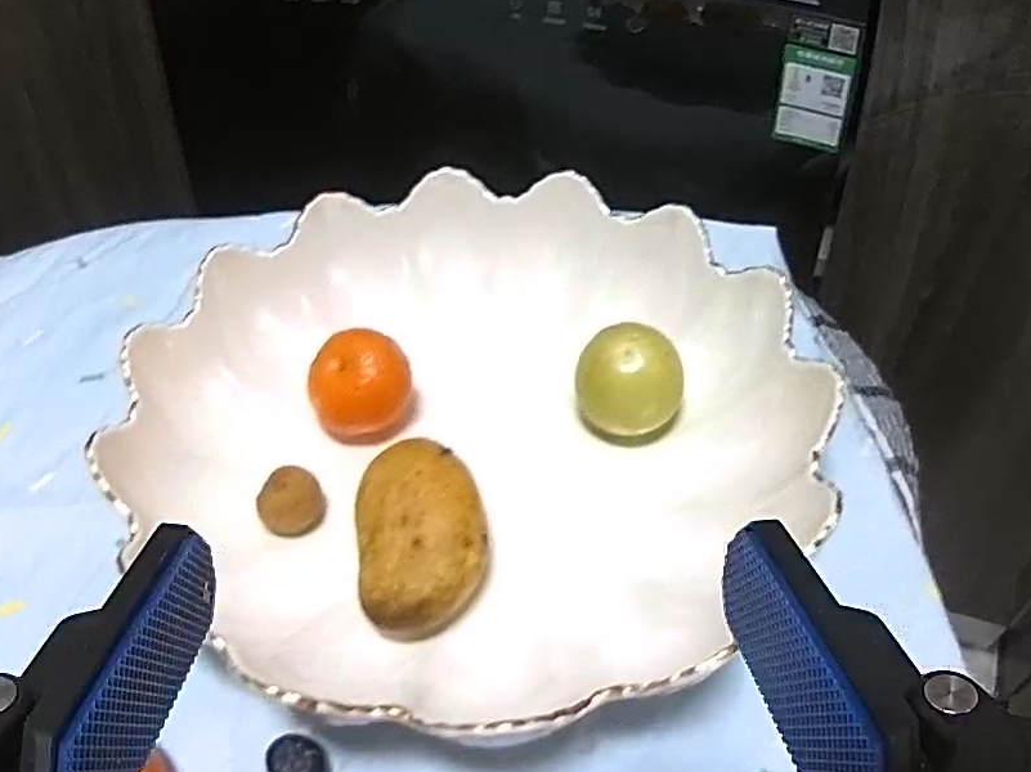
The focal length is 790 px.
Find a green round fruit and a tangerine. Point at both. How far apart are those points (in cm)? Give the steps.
Green round fruit: at (628, 384), depth: about 32.0 cm
Tangerine: at (361, 384), depth: about 33.1 cm
Offset across the image: about 11.1 cm
Depth offset = 33.1 - 32.0 = 1.1 cm
Distance = sqrt(offset across the image^2 + depth offset^2) = sqrt(11.1^2 + 1.1^2) = 11.2 cm
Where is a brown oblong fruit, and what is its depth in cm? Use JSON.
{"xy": [421, 537], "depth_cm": 26.9}
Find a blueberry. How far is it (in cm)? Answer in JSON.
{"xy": [296, 762], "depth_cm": 23.2}
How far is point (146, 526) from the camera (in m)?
0.259
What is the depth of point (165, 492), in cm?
28.9
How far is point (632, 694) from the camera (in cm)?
19.8
